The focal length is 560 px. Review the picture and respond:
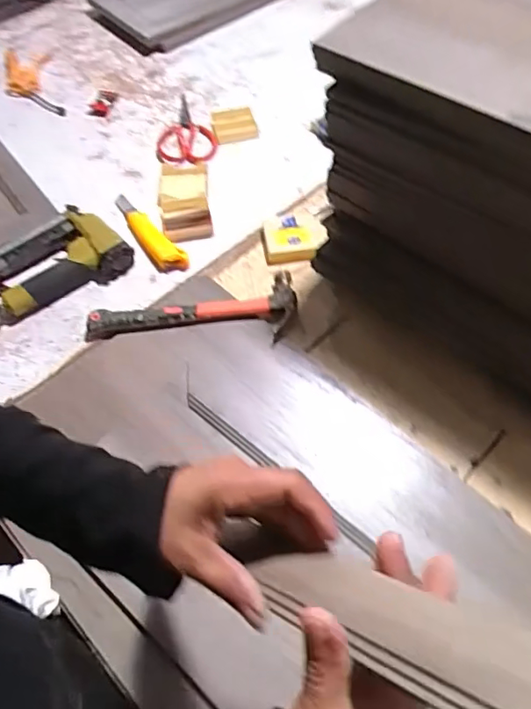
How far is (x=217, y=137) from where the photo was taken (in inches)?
36.18

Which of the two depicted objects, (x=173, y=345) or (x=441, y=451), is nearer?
(x=441, y=451)

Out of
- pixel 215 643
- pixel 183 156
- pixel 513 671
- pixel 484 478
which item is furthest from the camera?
pixel 183 156

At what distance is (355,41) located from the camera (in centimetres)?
55.1

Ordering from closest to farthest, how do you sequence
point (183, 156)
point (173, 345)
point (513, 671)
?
point (513, 671)
point (173, 345)
point (183, 156)

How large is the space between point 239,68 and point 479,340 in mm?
700

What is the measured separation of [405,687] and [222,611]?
0.33 metres

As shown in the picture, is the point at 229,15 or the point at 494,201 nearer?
the point at 494,201

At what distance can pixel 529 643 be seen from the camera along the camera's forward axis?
229mm

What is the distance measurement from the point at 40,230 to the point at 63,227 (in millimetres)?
30

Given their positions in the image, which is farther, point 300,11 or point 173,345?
point 300,11

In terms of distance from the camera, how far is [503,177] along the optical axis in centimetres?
51.6

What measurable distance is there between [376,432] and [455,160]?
293 millimetres

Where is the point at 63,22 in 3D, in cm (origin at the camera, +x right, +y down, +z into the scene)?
(-38.9, -63.9, 109.2)

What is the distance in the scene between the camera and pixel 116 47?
105.8 cm

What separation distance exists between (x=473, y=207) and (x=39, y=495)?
1.550 ft

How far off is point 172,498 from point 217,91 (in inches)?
33.37

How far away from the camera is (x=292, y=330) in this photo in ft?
2.28

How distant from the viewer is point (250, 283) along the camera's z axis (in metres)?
0.76

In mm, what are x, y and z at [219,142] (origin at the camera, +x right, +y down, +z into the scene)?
(-74, -344, 919)

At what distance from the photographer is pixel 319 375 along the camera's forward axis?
67.8cm

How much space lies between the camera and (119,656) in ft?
1.70

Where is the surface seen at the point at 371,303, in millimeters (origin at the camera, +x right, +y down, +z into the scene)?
(135, -64, 715)
